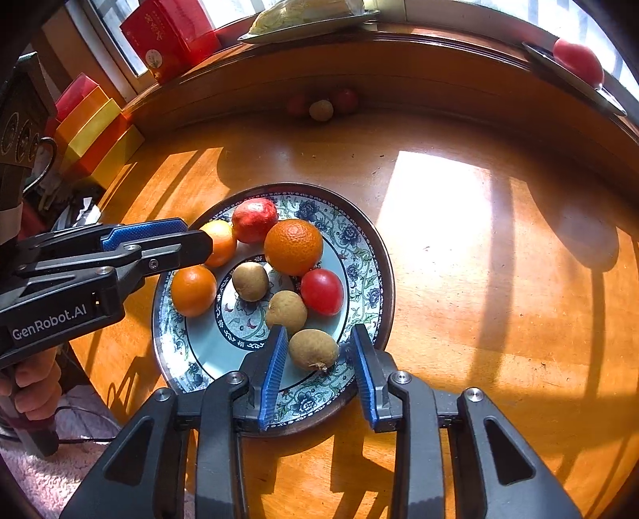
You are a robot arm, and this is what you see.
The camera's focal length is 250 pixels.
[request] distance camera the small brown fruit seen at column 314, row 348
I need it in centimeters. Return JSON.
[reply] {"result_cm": 11.6}
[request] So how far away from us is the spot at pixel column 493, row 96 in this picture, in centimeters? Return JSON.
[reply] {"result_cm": 16.1}
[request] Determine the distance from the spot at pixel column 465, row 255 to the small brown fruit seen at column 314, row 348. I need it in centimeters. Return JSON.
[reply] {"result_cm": 11.7}
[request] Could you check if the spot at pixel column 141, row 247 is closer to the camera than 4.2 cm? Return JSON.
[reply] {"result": false}
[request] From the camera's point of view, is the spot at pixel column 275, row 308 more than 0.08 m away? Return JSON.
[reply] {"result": true}
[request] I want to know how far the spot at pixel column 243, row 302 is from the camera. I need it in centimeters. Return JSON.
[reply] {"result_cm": 16.3}
